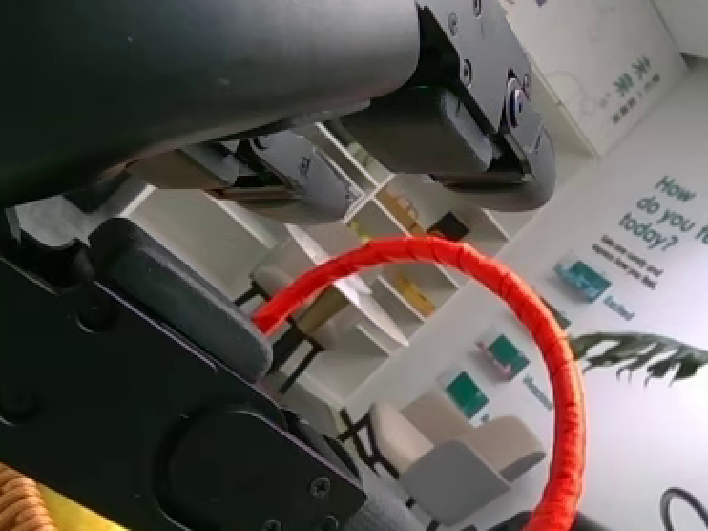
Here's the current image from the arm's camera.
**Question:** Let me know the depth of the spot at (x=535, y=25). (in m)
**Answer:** That's 3.839 m.

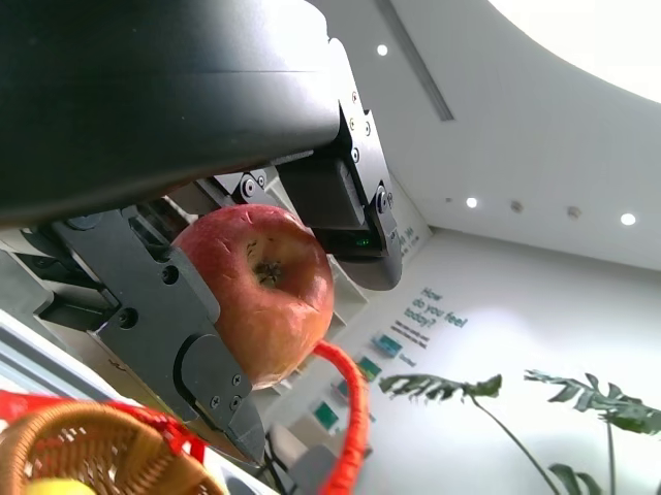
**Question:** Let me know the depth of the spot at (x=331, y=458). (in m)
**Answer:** That's 2.832 m.

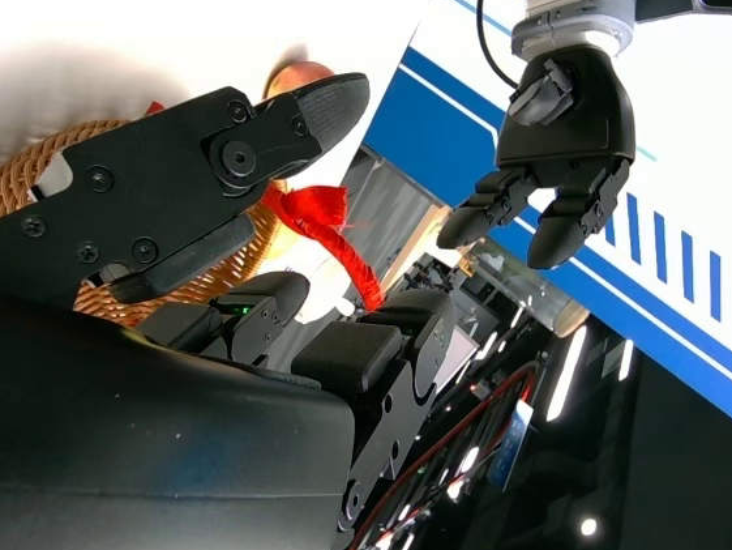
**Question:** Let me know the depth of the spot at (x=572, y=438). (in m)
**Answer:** That's 3.718 m.

